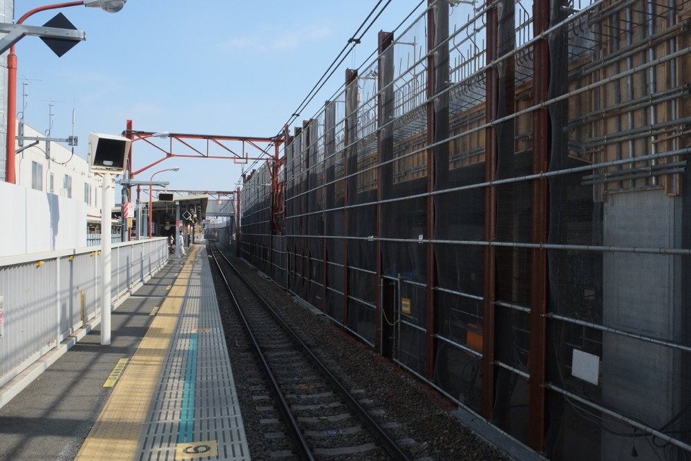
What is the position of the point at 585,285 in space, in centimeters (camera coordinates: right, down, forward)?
(207, 47, 468)

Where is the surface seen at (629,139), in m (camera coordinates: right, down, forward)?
(2.23, -0.71, 4.28)

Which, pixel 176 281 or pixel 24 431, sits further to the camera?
pixel 176 281

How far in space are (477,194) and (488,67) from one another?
1472 mm

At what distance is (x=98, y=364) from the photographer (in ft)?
26.9

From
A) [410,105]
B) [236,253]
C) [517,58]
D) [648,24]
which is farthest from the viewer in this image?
[236,253]

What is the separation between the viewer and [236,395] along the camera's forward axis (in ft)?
23.3

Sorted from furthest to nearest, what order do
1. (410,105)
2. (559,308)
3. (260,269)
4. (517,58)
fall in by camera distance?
(260,269) > (410,105) > (517,58) > (559,308)

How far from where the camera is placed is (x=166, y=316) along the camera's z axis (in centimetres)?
1304

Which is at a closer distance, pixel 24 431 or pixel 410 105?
pixel 24 431

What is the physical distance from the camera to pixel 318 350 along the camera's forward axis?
1063 cm

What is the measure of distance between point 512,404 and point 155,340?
702 cm

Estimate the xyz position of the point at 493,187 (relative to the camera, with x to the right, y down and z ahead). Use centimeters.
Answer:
(164, -48, 605)

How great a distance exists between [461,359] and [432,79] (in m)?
3.94

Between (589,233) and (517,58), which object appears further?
(517,58)

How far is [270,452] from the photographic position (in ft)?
18.2

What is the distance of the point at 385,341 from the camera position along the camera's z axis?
31.7ft

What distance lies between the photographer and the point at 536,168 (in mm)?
5266

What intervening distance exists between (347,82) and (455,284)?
699 cm

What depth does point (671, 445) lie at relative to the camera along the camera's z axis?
3848mm

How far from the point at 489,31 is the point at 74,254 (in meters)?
7.68

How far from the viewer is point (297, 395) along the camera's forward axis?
25.3 ft

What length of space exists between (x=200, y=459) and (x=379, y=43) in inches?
318
